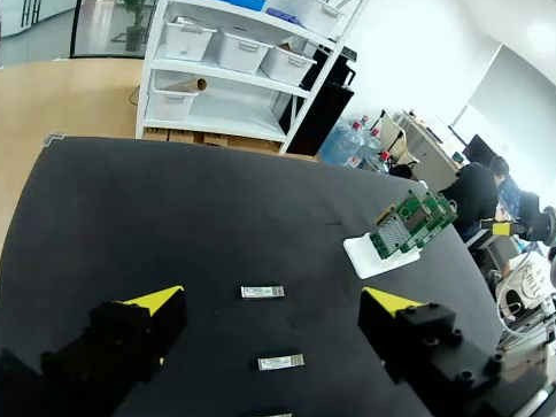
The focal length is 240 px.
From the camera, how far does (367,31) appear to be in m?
1.640

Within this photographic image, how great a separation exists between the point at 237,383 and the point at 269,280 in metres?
0.143

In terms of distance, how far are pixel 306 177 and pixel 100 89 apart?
2.193 meters

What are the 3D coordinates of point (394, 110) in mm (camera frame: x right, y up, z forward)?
(1403, 1157, 2482)

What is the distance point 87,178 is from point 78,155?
0.061 meters

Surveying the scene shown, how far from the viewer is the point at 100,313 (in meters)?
0.063

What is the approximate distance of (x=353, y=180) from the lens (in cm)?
59.6

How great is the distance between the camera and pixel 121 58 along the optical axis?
82.39 inches

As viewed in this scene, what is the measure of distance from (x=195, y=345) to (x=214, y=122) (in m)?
1.562

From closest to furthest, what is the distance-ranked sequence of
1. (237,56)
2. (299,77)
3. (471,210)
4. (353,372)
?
(353,372) → (237,56) → (299,77) → (471,210)

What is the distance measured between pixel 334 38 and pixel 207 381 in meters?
1.800

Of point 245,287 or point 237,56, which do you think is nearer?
point 245,287

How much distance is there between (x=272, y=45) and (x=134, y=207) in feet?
4.493

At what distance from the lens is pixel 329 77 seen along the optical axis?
1649 mm

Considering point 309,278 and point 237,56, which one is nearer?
point 309,278

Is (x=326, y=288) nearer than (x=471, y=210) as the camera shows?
Yes

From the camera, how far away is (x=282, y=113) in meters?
1.933

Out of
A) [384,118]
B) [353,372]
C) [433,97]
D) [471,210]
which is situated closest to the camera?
[353,372]

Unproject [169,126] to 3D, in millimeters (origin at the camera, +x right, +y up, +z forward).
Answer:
(-697, 523, 1379)

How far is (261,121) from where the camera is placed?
1836 millimetres

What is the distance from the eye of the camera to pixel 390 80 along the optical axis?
6.996ft

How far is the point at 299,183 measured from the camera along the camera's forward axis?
486 millimetres

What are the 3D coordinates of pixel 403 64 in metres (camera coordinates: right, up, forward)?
(1.359, 1.521, 1.991)
